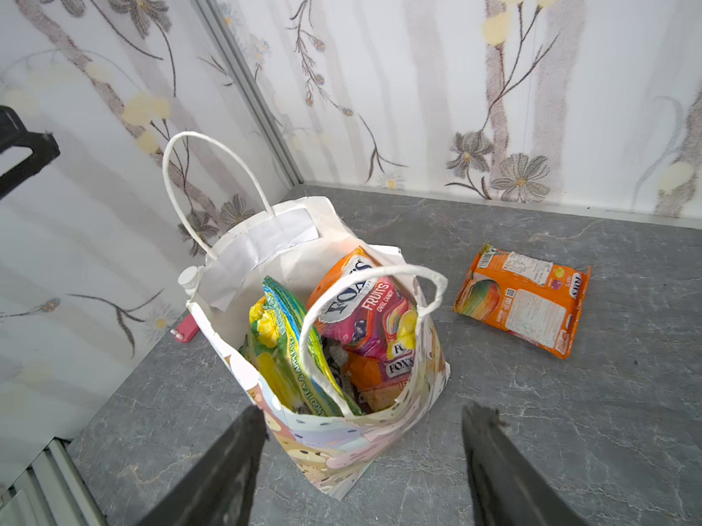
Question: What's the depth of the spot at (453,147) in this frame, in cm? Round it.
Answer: 58cm

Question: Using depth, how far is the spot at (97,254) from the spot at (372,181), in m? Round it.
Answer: 0.59m

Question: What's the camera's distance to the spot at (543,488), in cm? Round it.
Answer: 7cm

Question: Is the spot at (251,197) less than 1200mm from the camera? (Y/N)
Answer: Y

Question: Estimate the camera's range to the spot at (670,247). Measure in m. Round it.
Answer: 0.41m

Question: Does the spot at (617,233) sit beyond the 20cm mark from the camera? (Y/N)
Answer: Y

